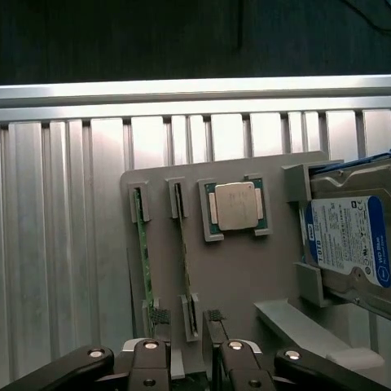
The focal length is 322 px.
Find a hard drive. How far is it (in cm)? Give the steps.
Position in the image: (356, 237)
Endpoints: (366, 161), (366, 308)
Size in pixels = 308 - 161 = 147 px
Actual size ~ 10.3 cm
Depth = focal length * actual size / size in pixels = 322 * 10.3 / 147 = 22.6 cm
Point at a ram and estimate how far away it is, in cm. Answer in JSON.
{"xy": [142, 260], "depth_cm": 27.8}
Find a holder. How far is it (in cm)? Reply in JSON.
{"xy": [237, 276], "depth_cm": 30.9}
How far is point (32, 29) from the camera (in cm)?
117.5
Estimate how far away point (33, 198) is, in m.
0.311
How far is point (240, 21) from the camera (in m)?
1.176
